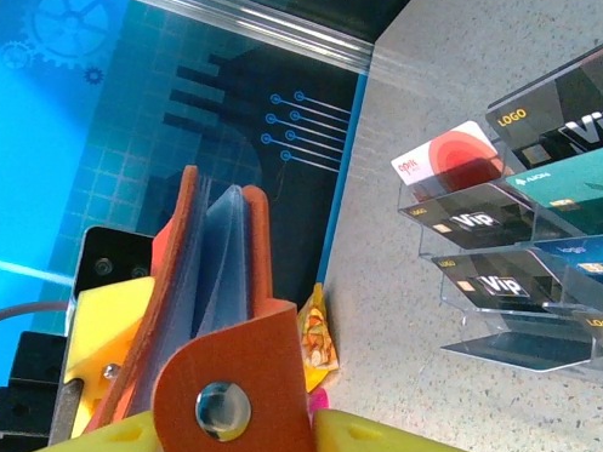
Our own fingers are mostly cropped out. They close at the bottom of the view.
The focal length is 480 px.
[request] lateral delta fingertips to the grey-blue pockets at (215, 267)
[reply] 0.007 m to the left
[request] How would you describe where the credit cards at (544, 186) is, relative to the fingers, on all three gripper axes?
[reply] 0.132 m to the right, 0.010 m up and 0.130 m forward
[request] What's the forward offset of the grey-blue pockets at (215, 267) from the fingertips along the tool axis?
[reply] about 0.034 m
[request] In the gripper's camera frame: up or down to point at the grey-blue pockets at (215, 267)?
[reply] up
